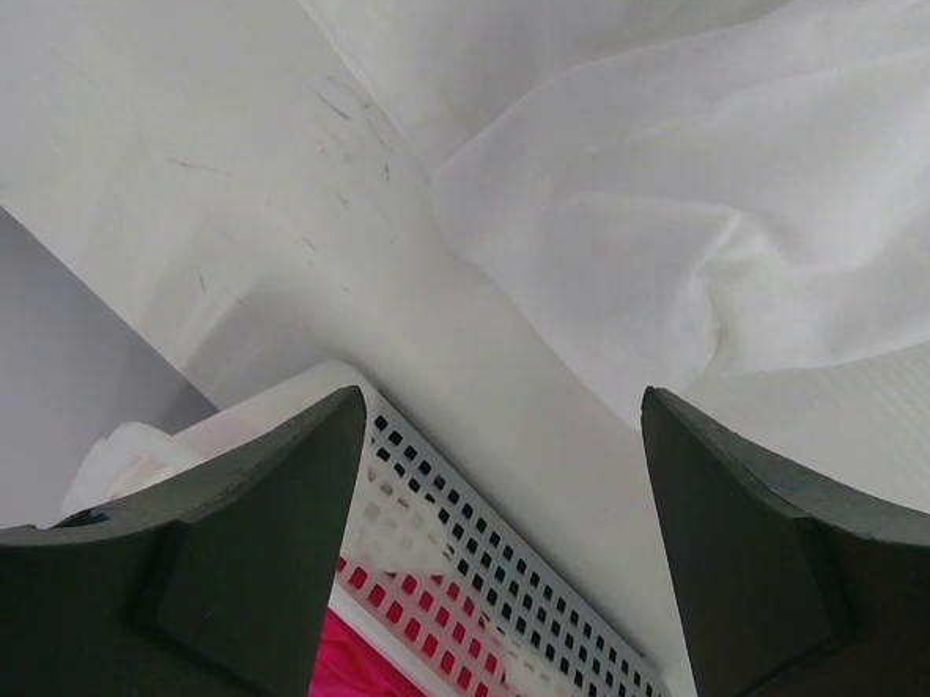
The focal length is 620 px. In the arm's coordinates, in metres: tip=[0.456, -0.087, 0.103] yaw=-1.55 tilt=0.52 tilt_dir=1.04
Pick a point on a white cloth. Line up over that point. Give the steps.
White cloth: at (740, 210)
Going straight down, the gripper lands at: (614, 244)
Offset right in the image ≈ 0.038 m
Offset up in the image ≈ 0.021 m
Image right, in the arm's axes = (cos(yaw), sin(yaw)) = (cos(-1.55), sin(-1.55)) = (0.021, -1.000)
Image up, in the arm's axes = (-sin(yaw), cos(yaw)) = (1.000, 0.021)
Move = offset right × image right + offset up × image up = 0.038 × (0.021, -1.000) + 0.021 × (1.000, 0.021) = (0.022, -0.038) m
New position = tip + move = (0.456, -0.087) + (0.022, -0.038) = (0.478, -0.125) m
Length of the move = √(0.022² + (-0.038)²) = 0.044 m
Lined up before the move (within 0.02 m)? 0.044 ≥ 0.02, so no
